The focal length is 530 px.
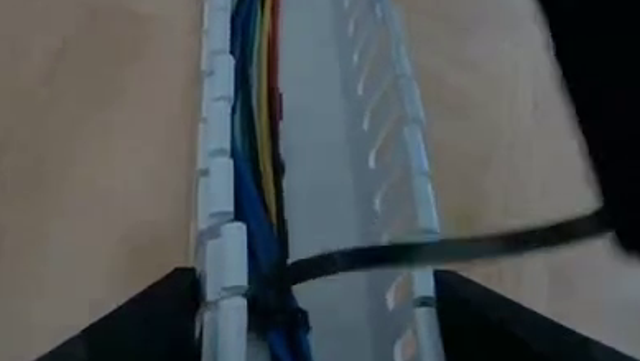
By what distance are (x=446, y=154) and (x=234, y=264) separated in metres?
0.126

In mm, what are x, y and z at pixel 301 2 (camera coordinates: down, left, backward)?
(-67, 7, -206)

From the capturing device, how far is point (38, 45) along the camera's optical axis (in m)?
0.174

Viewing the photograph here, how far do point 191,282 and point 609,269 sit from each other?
0.170 m

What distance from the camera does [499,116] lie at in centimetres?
23.3

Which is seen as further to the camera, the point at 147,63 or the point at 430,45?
the point at 430,45

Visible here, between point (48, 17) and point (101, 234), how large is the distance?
88 millimetres

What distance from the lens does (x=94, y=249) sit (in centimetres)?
14.4

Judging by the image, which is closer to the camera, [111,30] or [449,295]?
[449,295]

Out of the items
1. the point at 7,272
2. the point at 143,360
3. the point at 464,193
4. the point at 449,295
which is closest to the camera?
the point at 143,360

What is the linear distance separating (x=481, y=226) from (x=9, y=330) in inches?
6.04

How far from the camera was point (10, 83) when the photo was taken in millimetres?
163

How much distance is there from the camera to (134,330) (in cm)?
7.3

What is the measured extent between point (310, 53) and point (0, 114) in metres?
0.105

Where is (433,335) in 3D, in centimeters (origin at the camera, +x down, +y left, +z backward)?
(2.9, -2.1, -10.2)

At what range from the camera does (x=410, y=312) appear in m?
0.110

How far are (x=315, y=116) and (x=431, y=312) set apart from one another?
0.091 m

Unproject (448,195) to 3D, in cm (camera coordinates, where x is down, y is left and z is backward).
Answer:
(0.6, -4.6, -19.8)

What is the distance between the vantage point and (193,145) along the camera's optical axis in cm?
17.3

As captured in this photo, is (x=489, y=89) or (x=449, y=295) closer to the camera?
(x=449, y=295)

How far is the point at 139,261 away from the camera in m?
0.146

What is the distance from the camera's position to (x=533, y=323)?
0.270 ft

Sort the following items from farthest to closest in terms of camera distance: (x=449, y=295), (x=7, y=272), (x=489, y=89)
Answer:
(x=489, y=89), (x=7, y=272), (x=449, y=295)
